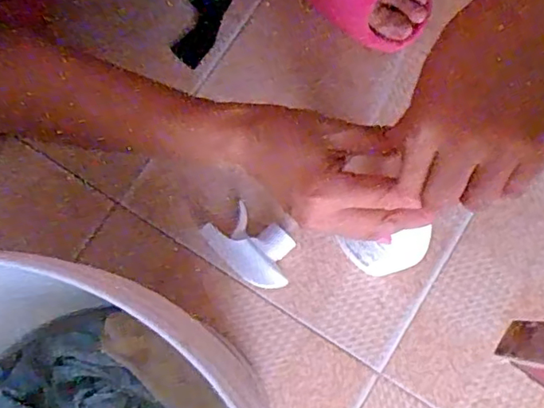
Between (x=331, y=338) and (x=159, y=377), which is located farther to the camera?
(x=331, y=338)

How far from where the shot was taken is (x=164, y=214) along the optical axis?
0.55m

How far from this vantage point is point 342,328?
1.747 feet

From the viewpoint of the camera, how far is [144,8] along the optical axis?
589 millimetres

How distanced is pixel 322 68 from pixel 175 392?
0.35m

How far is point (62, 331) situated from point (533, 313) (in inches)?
16.87

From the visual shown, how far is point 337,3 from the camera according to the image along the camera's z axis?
1.860 ft

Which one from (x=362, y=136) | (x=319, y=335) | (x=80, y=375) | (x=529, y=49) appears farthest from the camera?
(x=319, y=335)

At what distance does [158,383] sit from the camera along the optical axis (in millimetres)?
477

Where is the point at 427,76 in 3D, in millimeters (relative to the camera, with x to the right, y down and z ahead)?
(78, -64, 282)

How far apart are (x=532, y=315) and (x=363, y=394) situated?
17.8 centimetres

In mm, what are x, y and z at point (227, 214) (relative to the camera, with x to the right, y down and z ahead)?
(-43, 10, 553)

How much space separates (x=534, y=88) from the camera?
268 millimetres

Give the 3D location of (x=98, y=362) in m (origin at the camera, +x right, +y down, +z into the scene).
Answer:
(-0.145, 0.132, 0.476)

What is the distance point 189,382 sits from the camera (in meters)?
0.49

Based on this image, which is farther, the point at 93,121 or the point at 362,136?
the point at 93,121

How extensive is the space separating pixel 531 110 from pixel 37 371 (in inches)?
16.63

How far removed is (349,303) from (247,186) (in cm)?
15.0

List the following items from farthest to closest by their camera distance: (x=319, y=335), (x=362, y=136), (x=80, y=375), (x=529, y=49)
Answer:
1. (x=319, y=335)
2. (x=80, y=375)
3. (x=362, y=136)
4. (x=529, y=49)

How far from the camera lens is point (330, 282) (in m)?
0.54

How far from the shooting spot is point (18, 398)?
470 mm

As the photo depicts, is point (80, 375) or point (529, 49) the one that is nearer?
point (529, 49)

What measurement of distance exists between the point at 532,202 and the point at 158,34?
41.5 centimetres
